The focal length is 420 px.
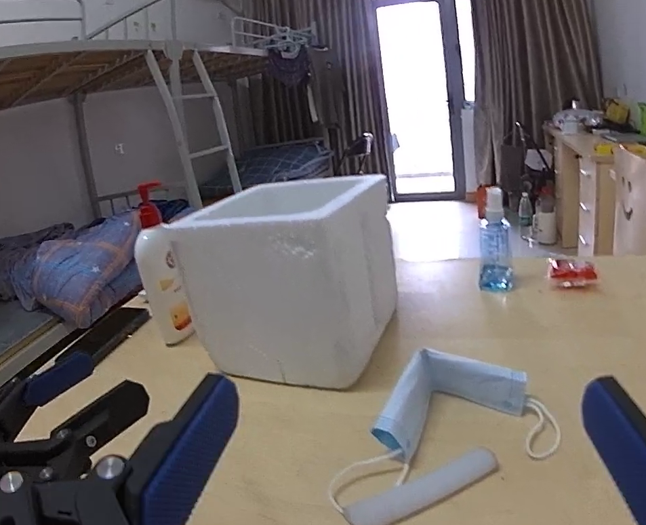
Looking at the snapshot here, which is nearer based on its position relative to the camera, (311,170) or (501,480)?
(501,480)

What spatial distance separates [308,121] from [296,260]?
3.862m

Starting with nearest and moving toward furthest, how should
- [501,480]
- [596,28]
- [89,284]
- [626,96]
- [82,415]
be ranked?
1. [82,415]
2. [501,480]
3. [89,284]
4. [626,96]
5. [596,28]

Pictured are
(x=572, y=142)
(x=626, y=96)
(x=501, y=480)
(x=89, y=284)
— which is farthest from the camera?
(x=626, y=96)

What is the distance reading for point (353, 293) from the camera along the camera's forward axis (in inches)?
14.23

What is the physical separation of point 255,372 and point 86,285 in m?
1.267

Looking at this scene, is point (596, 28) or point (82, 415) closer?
point (82, 415)

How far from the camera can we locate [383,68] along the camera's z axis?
3.581m

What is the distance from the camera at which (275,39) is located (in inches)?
112.09

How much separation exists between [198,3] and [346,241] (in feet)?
13.032

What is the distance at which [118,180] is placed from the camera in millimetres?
2757

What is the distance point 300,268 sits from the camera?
1.089 ft

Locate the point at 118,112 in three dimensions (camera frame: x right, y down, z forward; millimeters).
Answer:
(-1578, -1077, 2704)

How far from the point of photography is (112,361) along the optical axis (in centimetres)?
49.3

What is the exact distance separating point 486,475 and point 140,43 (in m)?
2.130

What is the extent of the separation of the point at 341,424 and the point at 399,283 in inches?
10.76

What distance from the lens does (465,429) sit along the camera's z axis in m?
0.291

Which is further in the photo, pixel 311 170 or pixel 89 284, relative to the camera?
pixel 311 170

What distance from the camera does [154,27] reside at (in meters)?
2.815

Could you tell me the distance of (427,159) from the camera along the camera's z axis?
384.4 centimetres

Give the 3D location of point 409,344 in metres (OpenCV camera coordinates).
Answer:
(0.089, 0.086, 0.424)

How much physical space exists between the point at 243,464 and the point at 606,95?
143.89 inches

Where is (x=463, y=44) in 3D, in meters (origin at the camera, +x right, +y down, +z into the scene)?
(1.207, -2.015, 3.274)
